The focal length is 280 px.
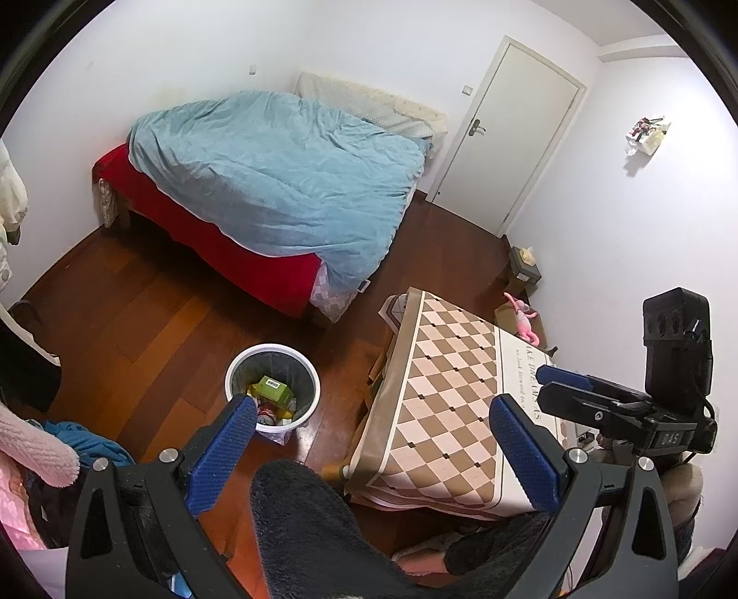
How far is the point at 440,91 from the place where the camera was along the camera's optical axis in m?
1.97

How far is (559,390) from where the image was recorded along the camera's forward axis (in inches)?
4.98

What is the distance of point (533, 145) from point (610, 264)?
66.47 inches

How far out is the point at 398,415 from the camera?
0.55 metres

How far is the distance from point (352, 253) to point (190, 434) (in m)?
0.78

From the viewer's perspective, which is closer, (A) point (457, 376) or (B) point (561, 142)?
(A) point (457, 376)

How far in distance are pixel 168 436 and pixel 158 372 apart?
24.2 cm

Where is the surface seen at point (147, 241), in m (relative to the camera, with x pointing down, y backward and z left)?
(-0.382, -1.148, 1.209)

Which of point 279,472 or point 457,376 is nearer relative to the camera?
point 279,472

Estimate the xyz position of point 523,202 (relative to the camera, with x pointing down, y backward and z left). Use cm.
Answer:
(-114.1, -248.0, -159.3)

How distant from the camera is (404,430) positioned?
53.2 cm

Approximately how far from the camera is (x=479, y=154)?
2294 mm

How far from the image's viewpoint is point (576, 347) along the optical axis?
1.21m

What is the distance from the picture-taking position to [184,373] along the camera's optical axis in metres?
0.84

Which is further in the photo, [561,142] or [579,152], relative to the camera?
[561,142]

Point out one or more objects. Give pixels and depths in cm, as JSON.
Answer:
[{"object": "dark grey liner", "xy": [304, 376], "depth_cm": 75.6}, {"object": "rumpled light-blue duvet", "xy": [286, 175], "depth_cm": 85.7}, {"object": "closed white door", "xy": [512, 129], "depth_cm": 203.1}, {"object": "reddish-brown wooden plank floor", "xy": [152, 314], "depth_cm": 92.4}, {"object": "brown-and-cream diamond-checked cloth", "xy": [443, 383], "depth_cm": 64.7}]

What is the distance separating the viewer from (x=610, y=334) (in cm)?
99.5

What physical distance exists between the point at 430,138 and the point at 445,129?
177 mm
